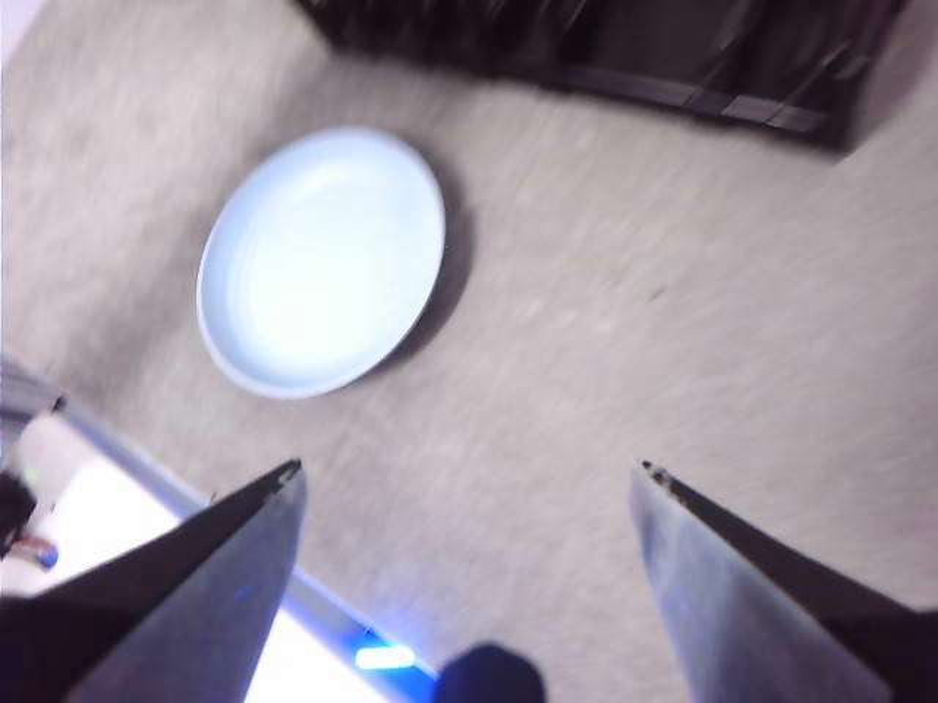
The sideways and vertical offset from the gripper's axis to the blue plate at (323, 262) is 0.11m to the left and 0.04m down.
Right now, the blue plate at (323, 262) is 0.38m from the gripper tips.
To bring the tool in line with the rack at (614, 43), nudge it right.
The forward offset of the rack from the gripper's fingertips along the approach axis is 0.37m.
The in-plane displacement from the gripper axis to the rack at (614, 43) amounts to 0.09m to the right and 0.10m up.
